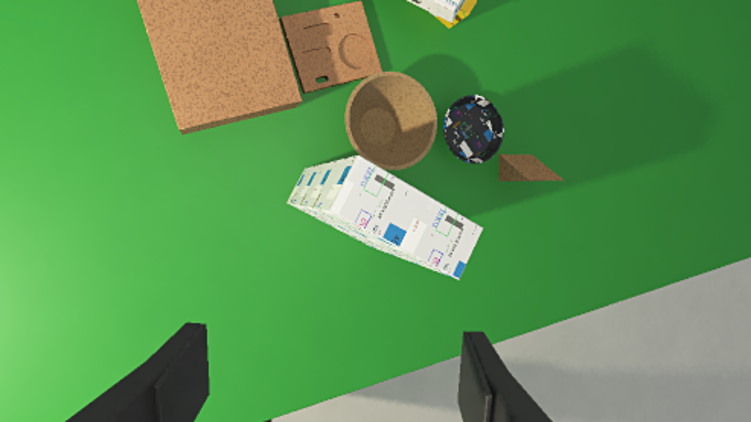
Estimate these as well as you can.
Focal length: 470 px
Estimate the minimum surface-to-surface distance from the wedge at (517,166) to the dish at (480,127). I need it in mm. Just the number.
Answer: 16
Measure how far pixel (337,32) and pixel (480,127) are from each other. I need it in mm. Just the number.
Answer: 231
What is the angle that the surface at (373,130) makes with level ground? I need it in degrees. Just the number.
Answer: 0
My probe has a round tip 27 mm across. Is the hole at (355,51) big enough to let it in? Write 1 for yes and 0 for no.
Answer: 1
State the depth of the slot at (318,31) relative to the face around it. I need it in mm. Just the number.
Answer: 6
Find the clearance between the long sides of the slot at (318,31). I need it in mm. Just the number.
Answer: 16
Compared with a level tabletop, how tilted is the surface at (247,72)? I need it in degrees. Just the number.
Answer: 0
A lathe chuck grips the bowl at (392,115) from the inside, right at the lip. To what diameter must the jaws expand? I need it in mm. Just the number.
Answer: 106
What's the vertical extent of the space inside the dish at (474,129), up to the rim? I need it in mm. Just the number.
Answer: 14
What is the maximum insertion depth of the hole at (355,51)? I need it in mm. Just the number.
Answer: 5
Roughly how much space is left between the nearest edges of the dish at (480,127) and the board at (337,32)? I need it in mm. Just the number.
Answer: 100
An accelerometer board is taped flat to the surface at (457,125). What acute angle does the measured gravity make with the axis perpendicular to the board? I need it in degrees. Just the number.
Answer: 0
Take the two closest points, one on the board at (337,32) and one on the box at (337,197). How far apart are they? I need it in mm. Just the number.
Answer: 90
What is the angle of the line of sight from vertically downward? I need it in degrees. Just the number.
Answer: 19
